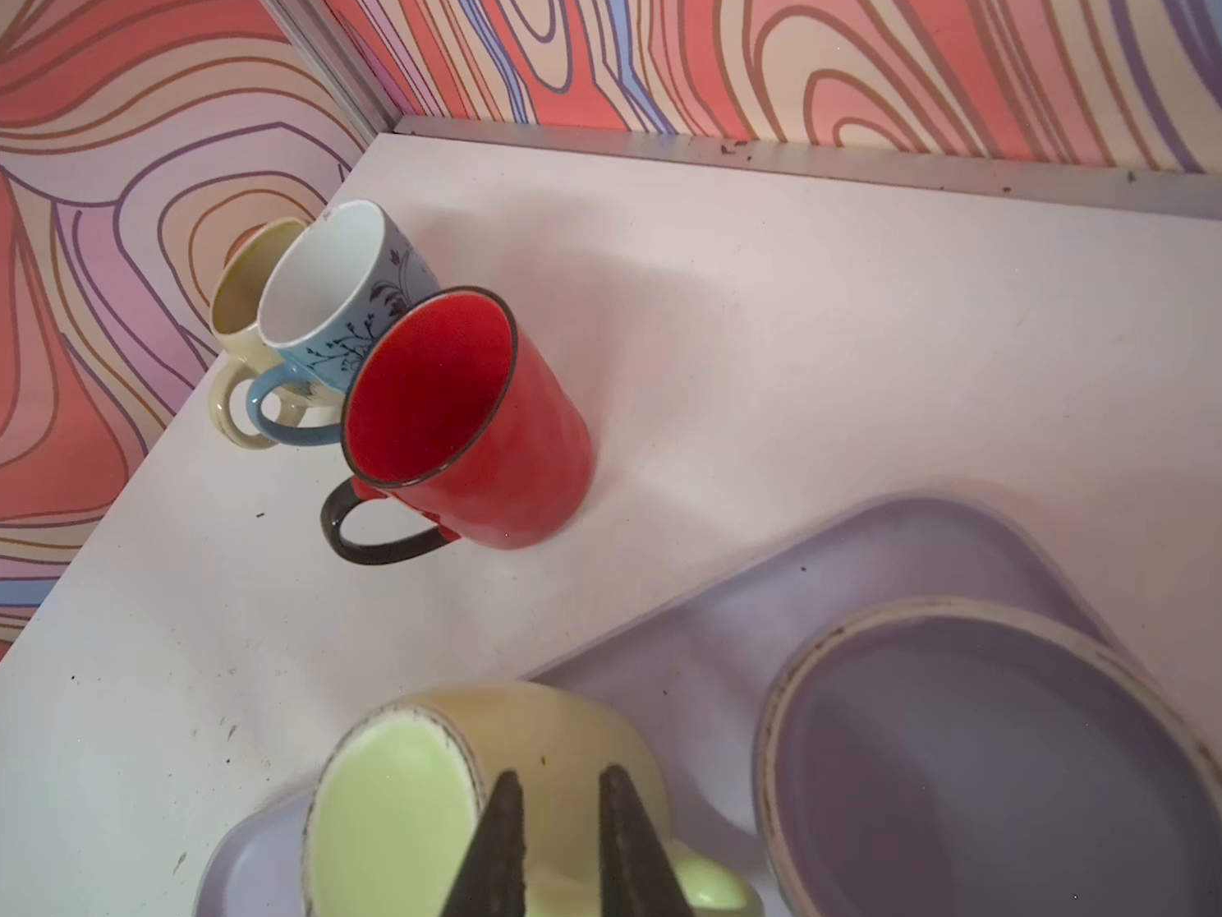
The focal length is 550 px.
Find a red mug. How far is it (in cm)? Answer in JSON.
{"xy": [487, 453], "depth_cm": 20.6}
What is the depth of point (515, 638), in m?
0.258
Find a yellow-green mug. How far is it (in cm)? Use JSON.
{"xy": [251, 264], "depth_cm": 36.0}
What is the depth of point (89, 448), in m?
0.529
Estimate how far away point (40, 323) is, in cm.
47.1
